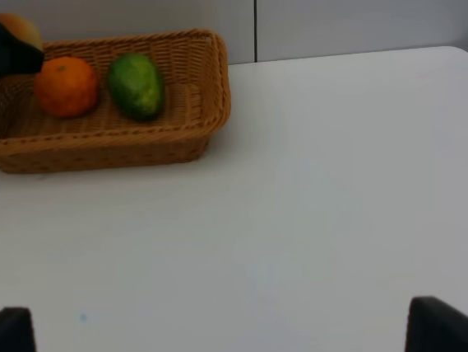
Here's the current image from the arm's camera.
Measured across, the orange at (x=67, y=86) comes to seven centimetres.
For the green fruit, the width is six centimetres.
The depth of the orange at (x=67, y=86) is fifty-seven centimetres.
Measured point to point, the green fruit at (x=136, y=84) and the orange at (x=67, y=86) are eight centimetres apart.
